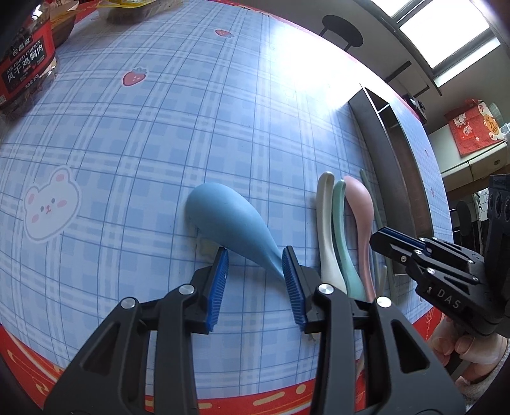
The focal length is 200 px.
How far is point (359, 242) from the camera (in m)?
0.173
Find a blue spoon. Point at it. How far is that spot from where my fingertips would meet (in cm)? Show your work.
Where the fingertips would meet: pixel (254, 256), depth: about 13.1 cm
Blue spoon: pixel (225, 218), depth: about 11.8 cm
Ahead = object depth - fingertip depth = 11.8 - 13.1 = -1.3 cm
Right of the fingertips: about -1.7 cm
Down from the fingertips: about -2.7 cm
Distance = sqrt(ahead^2 + right^2 + down^2) = sqrt((-1.3)^2 + (-1.7)^2 + (-2.7)^2) = 3.4 cm
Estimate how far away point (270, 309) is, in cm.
13.0
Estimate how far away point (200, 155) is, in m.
0.141
